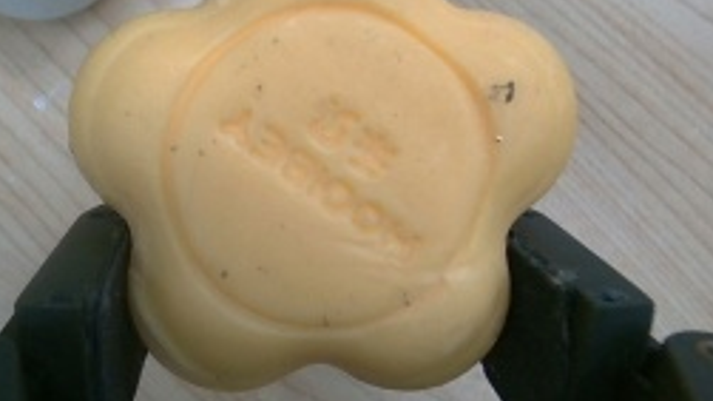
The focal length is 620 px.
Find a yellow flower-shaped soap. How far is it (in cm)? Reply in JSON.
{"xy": [325, 118], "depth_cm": 6.6}
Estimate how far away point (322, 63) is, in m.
0.065
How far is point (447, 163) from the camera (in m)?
0.068
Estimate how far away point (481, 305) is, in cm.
7.2
